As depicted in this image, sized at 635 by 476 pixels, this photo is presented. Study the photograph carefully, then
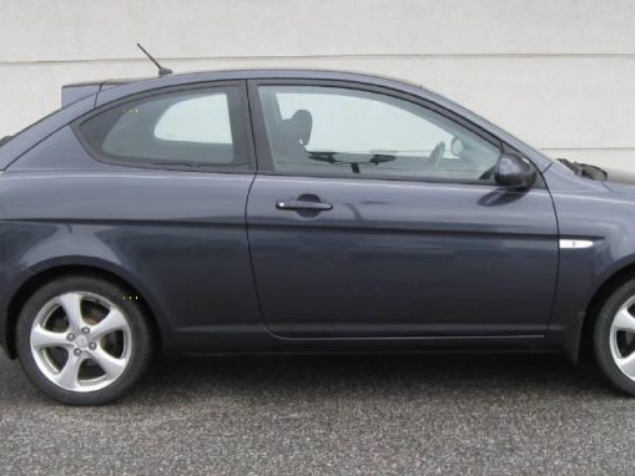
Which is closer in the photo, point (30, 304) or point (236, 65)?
point (30, 304)

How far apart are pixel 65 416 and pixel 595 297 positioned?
8.66ft

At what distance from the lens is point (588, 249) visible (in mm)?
4210

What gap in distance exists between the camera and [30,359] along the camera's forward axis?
14.6ft

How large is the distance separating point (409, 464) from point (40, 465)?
1.53 m

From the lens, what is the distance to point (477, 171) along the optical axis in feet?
14.3

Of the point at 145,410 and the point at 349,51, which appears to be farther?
the point at 349,51

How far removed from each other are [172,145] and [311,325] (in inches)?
44.1

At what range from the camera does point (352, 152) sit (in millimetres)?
4394

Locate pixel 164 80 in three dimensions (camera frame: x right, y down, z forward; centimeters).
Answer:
(-77, -79, 455)

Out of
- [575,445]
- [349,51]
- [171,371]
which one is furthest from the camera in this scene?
[349,51]

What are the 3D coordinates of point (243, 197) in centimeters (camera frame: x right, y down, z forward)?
(-35, -19, 429)

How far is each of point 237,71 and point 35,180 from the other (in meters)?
1.12

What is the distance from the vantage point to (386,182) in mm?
4311

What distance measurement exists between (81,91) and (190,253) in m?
1.12

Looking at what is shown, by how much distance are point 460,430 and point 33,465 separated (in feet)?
6.04

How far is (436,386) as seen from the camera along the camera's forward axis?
15.4 ft

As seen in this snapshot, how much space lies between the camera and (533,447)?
3.80 meters

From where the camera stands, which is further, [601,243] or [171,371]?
[171,371]

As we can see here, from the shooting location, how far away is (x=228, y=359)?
17.5 feet

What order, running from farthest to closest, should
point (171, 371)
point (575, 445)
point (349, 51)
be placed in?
point (349, 51), point (171, 371), point (575, 445)

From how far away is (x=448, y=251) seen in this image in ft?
13.9

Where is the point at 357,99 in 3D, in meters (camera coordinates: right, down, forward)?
(0.20, -0.69, 4.46)
